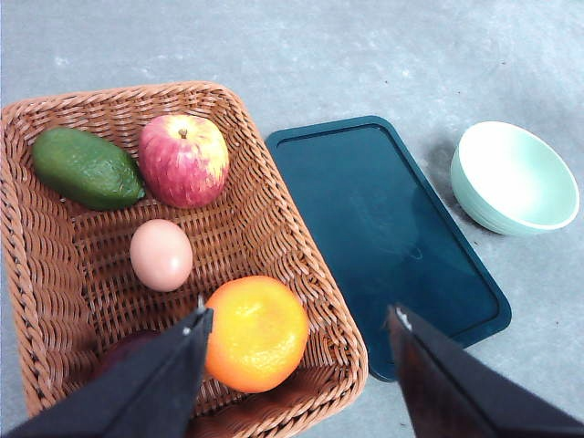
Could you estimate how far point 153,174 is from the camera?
about 12.7 in
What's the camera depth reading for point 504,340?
about 15.5 in
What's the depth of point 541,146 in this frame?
about 18.6 in
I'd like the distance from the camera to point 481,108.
about 22.6 in
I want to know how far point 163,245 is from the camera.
about 12.0 in
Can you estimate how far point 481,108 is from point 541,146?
about 4.9 in
